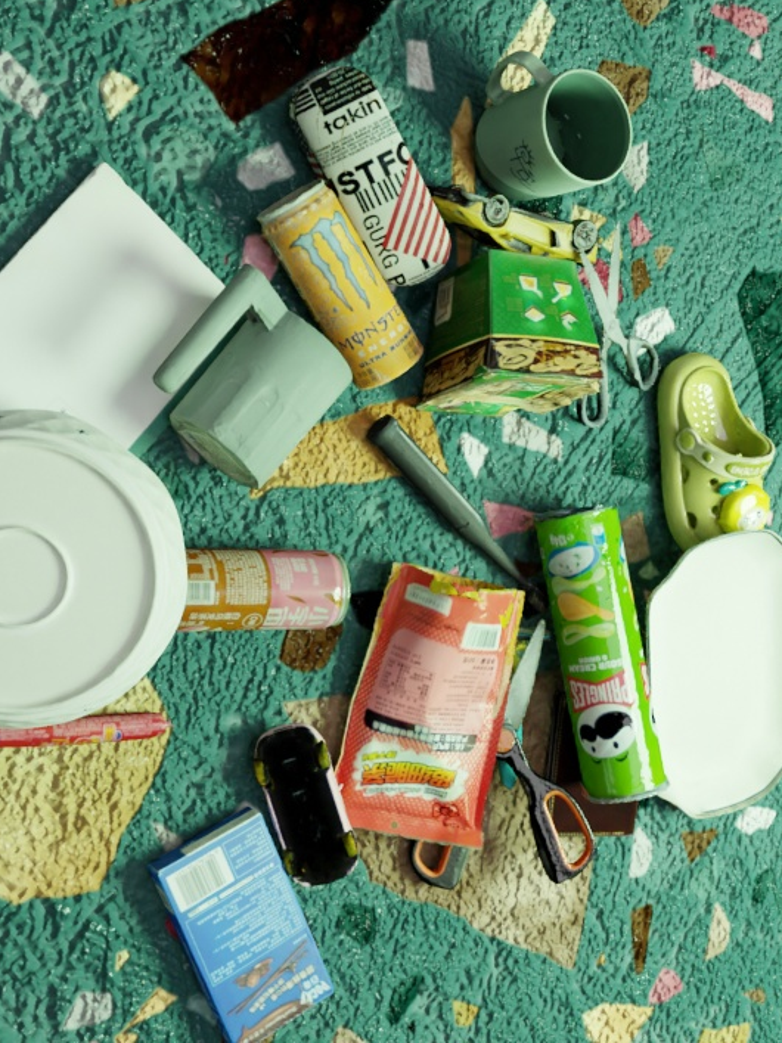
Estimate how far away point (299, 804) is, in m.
0.971
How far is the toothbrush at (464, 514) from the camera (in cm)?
106.0
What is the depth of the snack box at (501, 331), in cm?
103.0
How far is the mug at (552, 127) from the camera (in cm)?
102.9
